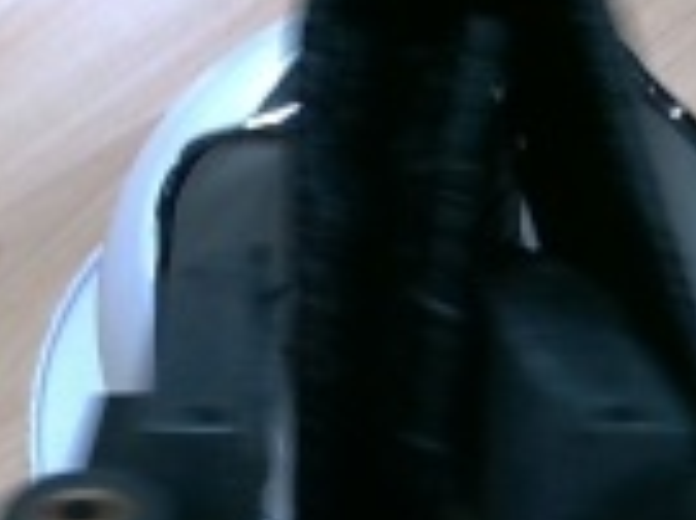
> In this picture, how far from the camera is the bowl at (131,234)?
20.4cm.
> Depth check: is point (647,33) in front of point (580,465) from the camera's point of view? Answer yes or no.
No.
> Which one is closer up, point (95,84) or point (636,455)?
Point (636,455).
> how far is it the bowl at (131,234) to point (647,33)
23.1cm.
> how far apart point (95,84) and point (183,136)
15.9cm.
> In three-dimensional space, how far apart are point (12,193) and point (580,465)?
27.8cm.
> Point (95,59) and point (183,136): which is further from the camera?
Point (95,59).
